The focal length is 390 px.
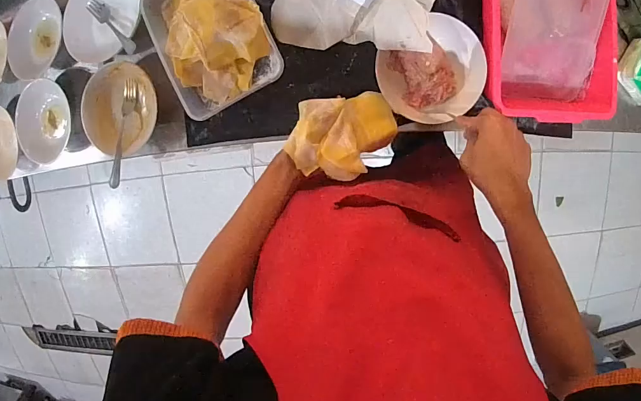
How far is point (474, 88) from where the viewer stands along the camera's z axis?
1.838ft

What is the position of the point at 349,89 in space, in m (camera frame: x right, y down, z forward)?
(0.043, -0.177, 0.609)

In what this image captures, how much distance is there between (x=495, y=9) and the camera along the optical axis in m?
0.471

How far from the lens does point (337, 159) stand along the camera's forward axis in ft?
1.858

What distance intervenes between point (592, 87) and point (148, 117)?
765 millimetres

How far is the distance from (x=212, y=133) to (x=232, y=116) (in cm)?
4.6

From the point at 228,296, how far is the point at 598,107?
2.073 feet

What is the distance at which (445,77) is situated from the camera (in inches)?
22.03

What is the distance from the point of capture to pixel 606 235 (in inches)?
62.94

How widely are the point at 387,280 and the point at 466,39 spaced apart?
16.39 inches

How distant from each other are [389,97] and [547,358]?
1.407ft

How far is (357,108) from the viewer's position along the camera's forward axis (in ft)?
1.897

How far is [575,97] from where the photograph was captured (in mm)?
570

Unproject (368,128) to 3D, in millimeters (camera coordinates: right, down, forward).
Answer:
(70, -109, 580)

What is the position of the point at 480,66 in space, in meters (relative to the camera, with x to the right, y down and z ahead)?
(0.243, -0.214, 0.551)

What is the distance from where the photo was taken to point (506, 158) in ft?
1.356

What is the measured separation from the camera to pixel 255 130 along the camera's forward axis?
65.0 centimetres

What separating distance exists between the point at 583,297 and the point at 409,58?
1815mm
